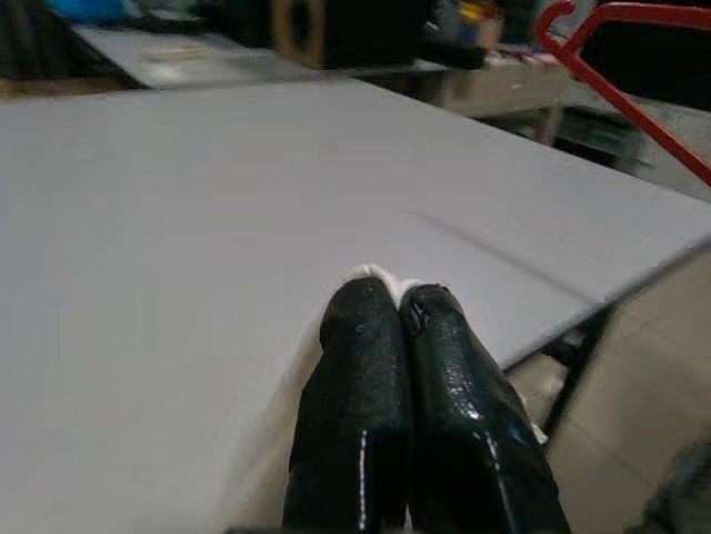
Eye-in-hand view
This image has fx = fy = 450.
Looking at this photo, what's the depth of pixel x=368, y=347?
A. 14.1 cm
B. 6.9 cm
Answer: B
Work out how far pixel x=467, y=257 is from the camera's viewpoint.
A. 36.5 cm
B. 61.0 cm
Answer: A
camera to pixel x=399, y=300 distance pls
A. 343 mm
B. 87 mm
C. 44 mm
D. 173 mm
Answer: B
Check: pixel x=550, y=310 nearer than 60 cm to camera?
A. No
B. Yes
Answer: B
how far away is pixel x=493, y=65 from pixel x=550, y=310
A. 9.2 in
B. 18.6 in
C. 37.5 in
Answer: C
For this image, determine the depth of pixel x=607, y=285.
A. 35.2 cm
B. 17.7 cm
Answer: A
